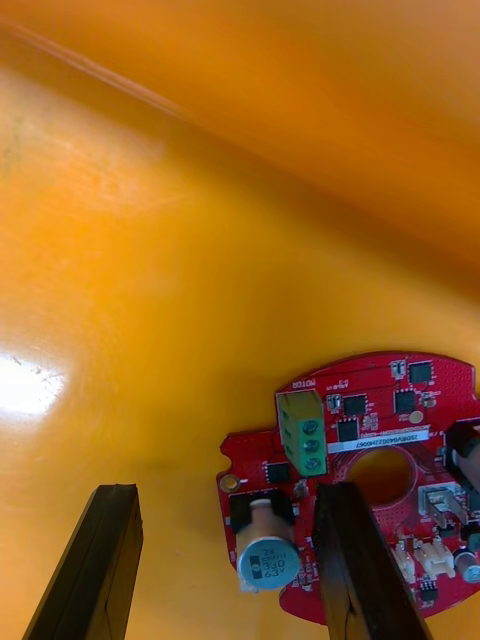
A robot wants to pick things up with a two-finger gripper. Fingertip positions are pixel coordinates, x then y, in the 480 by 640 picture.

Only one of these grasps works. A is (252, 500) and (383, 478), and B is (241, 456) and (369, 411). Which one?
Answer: B

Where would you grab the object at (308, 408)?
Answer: [[218, 451], [385, 397]]

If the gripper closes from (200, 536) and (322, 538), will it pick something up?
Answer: Yes

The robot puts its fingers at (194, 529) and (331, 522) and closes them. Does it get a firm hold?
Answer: Yes

